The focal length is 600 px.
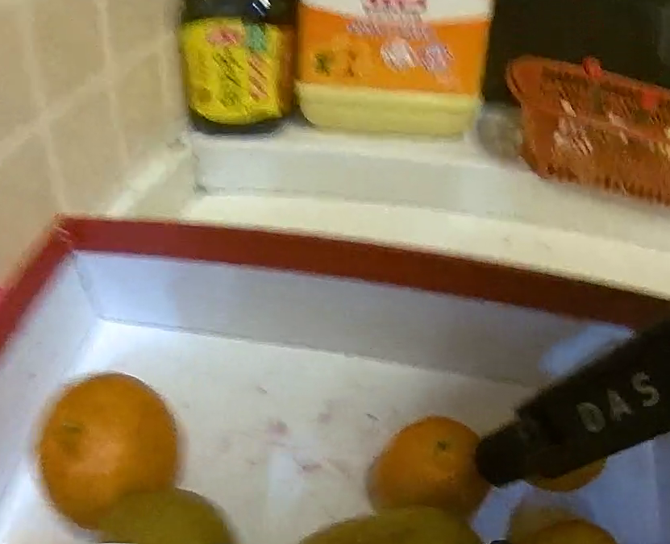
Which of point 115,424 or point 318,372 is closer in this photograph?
point 115,424

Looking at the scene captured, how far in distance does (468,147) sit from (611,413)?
378 mm

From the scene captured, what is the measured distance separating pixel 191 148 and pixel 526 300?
331 mm

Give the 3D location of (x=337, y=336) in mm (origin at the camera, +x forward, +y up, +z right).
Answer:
(269, -29, 1)

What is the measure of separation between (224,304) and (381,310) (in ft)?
0.236

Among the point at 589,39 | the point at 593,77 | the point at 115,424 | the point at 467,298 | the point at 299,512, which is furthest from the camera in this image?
the point at 589,39

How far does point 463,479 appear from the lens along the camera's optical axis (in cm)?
19.2

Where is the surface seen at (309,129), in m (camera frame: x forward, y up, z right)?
(0.492, 0.120, -0.022)

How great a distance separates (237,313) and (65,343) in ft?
0.278

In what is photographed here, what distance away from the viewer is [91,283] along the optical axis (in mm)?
279

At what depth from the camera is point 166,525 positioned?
0.163 meters

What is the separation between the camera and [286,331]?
0.274 metres

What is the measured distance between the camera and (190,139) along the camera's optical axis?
0.481 m

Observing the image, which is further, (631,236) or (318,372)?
(631,236)

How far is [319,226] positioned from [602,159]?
218 millimetres

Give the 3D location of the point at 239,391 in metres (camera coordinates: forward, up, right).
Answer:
(0.261, -0.052, -0.043)

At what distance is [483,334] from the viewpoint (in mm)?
246

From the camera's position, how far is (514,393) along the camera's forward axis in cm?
25.8

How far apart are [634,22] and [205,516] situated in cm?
49.6

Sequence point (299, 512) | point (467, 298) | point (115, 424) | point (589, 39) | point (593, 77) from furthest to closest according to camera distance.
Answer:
point (589, 39)
point (593, 77)
point (467, 298)
point (299, 512)
point (115, 424)

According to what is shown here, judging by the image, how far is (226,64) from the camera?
439 millimetres

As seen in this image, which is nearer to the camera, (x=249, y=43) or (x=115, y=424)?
(x=115, y=424)

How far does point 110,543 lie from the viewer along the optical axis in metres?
0.159
